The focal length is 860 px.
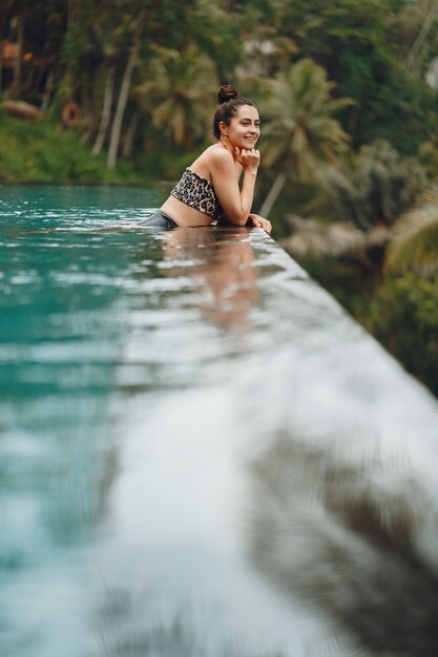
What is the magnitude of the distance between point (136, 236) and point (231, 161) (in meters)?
0.91

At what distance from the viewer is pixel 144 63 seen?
27.8 m

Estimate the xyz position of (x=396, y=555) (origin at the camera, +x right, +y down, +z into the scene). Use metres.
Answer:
(0.17, 0.22, 0.82)

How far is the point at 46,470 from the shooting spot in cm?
96

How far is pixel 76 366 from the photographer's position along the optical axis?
4.48ft

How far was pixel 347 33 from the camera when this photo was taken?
3753 cm

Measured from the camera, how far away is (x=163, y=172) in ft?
97.6

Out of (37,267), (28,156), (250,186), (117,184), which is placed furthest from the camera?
(28,156)

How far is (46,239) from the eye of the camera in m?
3.21

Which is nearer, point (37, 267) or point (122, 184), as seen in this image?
point (37, 267)

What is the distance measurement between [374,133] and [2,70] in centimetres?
1666

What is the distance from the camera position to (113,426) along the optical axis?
3.60ft

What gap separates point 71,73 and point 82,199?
22333 mm

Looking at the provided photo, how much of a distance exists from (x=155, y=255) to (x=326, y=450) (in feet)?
6.06

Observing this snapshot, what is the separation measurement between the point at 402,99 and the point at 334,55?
3.68 meters

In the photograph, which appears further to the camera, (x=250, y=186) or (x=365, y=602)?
(x=250, y=186)

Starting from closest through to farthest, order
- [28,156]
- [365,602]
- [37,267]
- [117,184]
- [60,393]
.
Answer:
1. [365,602]
2. [60,393]
3. [37,267]
4. [117,184]
5. [28,156]

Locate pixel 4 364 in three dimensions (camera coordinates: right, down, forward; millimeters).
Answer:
(-346, 59, 1390)

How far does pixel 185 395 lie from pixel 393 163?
25.6 meters

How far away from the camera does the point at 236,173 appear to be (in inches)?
164

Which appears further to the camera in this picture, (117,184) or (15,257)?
(117,184)

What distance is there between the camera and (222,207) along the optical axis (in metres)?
4.30

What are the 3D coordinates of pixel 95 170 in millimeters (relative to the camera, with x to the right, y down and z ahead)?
(-3764, -4801, 26125)
